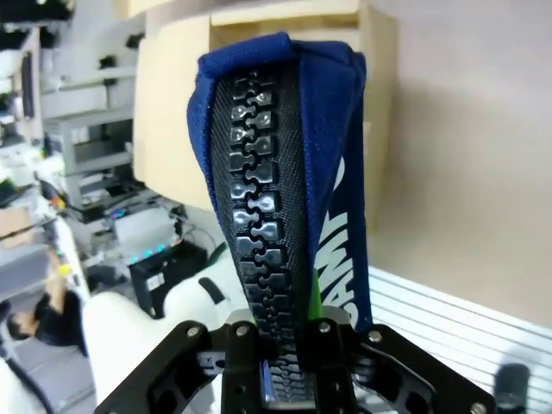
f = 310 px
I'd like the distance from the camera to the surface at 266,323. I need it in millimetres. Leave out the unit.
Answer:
101
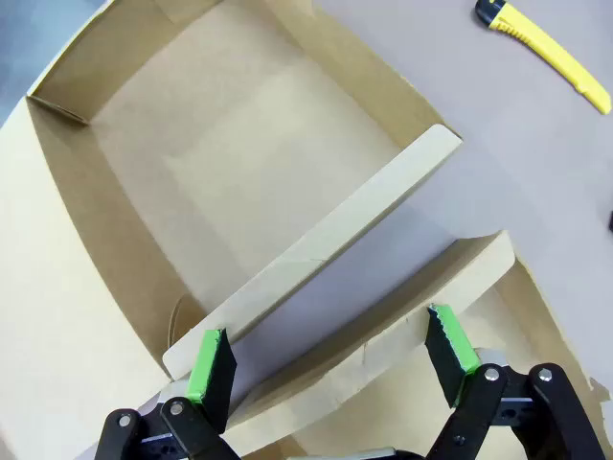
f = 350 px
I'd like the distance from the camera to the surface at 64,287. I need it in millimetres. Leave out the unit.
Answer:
162
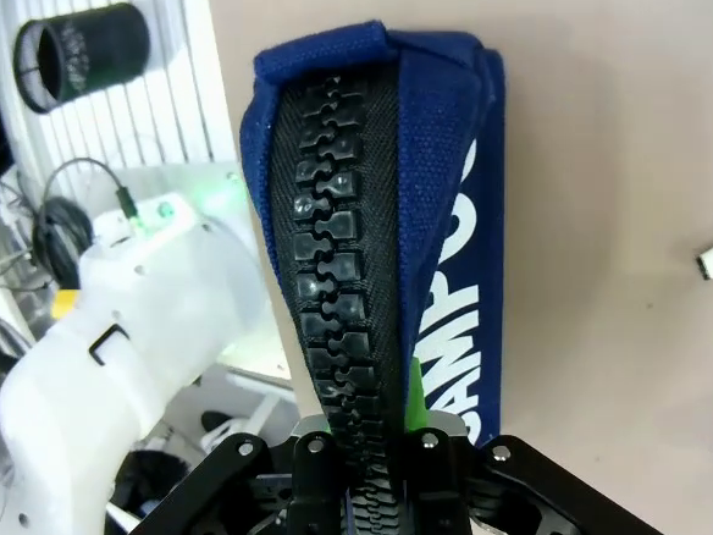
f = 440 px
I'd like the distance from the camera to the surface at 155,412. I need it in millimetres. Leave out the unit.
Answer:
305
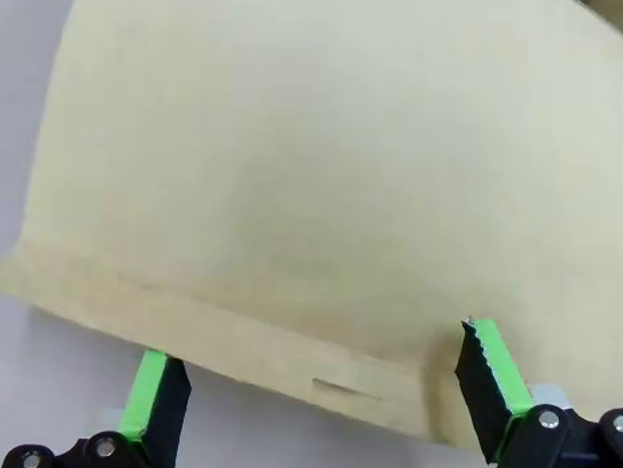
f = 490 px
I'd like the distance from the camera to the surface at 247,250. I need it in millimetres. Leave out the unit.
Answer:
133
